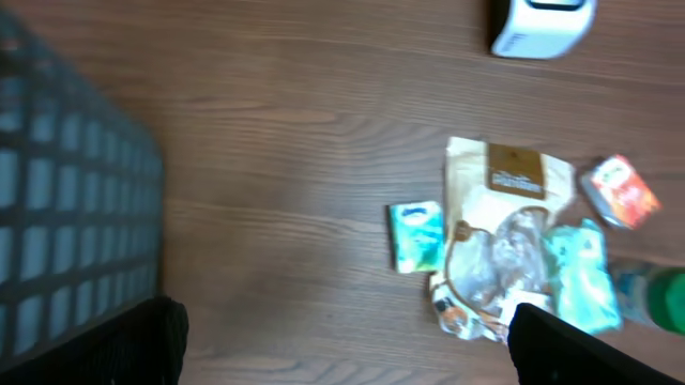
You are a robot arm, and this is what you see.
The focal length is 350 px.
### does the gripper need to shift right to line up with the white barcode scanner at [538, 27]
yes

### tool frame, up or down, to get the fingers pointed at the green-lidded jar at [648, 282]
down

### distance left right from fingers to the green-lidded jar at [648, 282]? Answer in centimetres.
right: 31.6 centimetres

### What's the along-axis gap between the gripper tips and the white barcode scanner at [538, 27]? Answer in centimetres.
34.7 centimetres

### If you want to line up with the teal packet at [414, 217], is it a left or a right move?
right

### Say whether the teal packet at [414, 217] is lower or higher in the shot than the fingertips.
higher

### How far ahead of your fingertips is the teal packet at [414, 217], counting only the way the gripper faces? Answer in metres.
0.256 metres

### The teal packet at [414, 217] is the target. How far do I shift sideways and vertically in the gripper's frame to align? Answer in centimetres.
right: 7.6 centimetres / down: 11.7 centimetres

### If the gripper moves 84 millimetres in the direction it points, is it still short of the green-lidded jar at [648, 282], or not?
yes

